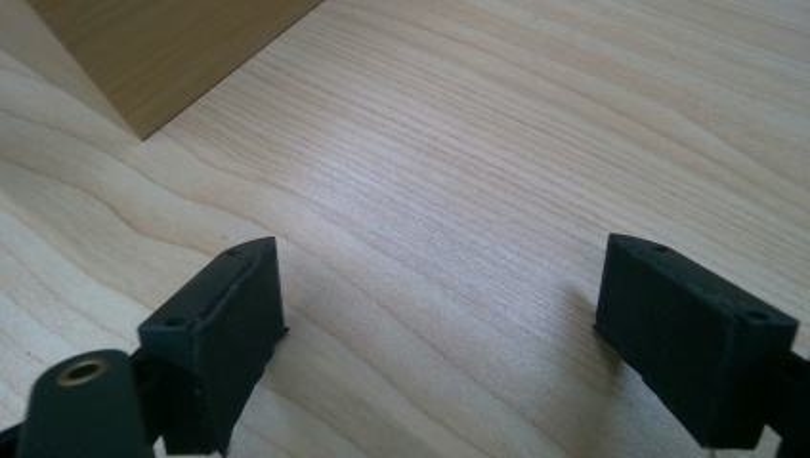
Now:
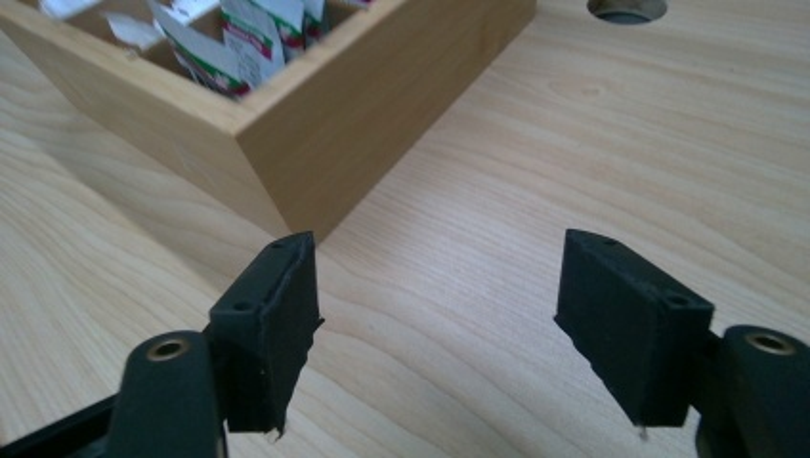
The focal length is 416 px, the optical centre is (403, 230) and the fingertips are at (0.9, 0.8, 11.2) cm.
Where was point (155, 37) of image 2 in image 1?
out of view
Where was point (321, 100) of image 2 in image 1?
out of view
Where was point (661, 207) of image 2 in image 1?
[634, 94]
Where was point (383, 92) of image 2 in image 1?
out of view
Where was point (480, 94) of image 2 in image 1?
out of view
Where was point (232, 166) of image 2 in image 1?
out of view
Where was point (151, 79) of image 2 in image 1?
out of view
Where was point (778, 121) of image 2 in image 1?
[774, 3]
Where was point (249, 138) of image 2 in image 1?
out of view
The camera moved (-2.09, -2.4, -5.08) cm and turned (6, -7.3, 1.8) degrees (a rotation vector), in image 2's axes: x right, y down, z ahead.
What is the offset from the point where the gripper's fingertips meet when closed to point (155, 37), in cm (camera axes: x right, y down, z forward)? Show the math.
Match in image 1: out of view, so can't triangulate
Depth by eye ~ 17.5 cm
Right of the camera = (x - centre x) * depth / focal length = (155 - 403) * 17.5 / 416 = -10.4 cm
Down from the camera = (y - centre y) * depth / focal length = (37 - 230) * 17.5 / 416 = -8.1 cm
From the fingertips = (right, down, depth) - fingertips = (-10.4, -8.1, 17.5) - (0.9, 0.8, 11.2) = (-11.3, -8.9, 6.3) cm
Between the fingers? no
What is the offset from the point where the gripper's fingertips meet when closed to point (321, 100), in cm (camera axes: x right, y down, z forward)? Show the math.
Match in image 1: out of view, so can't triangulate
Depth by eye ~ 15.6 cm
Right of the camera = (x - centre x) * depth / focal length = (321 - 403) * 15.6 / 416 = -3.1 cm
Down from the camera = (y - centre y) * depth / focal length = (100 - 230) * 15.6 / 416 = -4.9 cm
From the fingertips = (right, down, depth) - fingertips = (-3.1, -4.9, 15.6) - (0.9, 0.8, 11.2) = (-4.0, -5.7, 4.4) cm
Between the fingers? no
